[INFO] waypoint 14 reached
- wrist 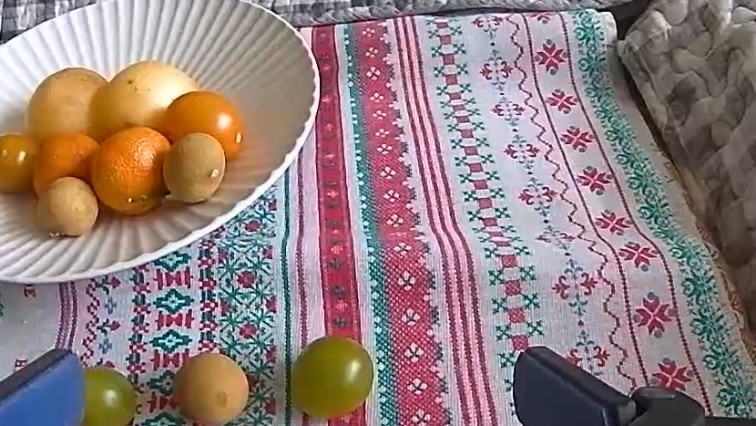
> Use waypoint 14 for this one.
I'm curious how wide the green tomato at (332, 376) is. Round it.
3 centimeters
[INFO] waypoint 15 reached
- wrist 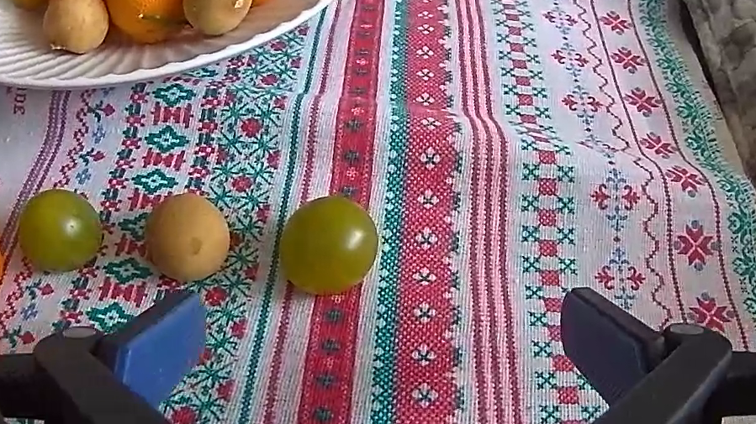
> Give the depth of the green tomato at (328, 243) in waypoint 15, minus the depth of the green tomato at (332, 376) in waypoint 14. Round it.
-5 centimeters
